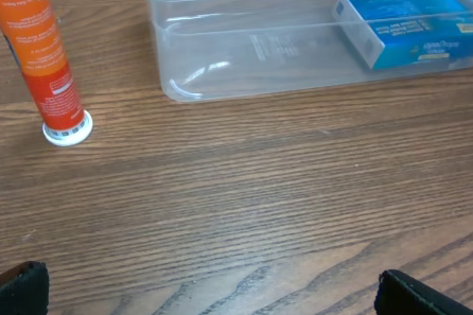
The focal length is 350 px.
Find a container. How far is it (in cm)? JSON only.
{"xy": [250, 37], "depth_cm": 22.7}
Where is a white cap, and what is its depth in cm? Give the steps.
Position in the image: (63, 138)
Endpoints: (46, 138), (92, 123)
Apparent size = √((92 - 46)² + (138 - 123)²) = 48 px
Actual size ≈ 3.3 cm
Depth = focal length × actual size / apparent size = 350 × 3.3 / 48 = 24.1 cm
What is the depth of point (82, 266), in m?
0.20
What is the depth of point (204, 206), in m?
0.22
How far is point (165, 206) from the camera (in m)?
0.22
